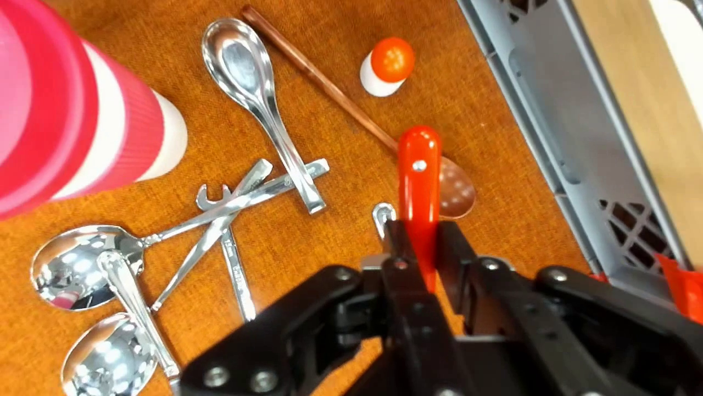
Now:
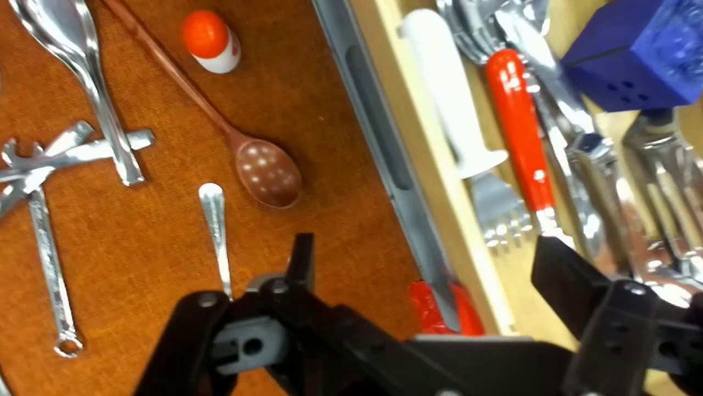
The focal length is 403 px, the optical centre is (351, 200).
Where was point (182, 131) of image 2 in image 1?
[352, 156]
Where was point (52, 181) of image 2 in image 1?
[239, 219]
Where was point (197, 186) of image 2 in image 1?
[369, 207]
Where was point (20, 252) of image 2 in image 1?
[216, 289]
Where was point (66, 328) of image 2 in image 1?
hidden
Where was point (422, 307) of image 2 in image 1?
hidden
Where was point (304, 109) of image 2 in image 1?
[464, 118]
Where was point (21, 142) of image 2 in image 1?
[209, 187]
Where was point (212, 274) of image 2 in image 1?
hidden
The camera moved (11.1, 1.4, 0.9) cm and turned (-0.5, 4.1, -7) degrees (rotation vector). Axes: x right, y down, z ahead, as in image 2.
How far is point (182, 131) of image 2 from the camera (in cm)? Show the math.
In image 1: (352, 156)
Lens distortion: small
Without the rotation = (352, 156) rotated by (0.5, -4.1, 7) degrees = (329, 151)
Parallax in x = 329 - 182 = 147 px
Pixels from centre = 329 - 351 = -22 px
Depth = (focal length * move right - pixels from centre * move ahead) / parallax = (403 * 11.1 - (-22) * 0.9) / 147 = (4473.3 - (-19.8)) / 147 = 4493.1 / 147 = 30.6 cm
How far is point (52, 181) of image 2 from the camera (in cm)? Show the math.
In image 1: (239, 219)
Lens distortion: small
Without the rotation = (239, 219) rotated by (0.5, -4.1, 7) degrees = (206, 200)
Parallax in x = 206 - 52 = 154 px
Pixels from centre = 206 - 351 = -145 px
Depth = (focal length * move right - pixels from centre * move ahead) / parallax = (403 * 11.1 - (-145) * 0.9) / 154 = (4473.3 - (-130.5)) / 154 = 4603.8 / 154 = 29.9 cm
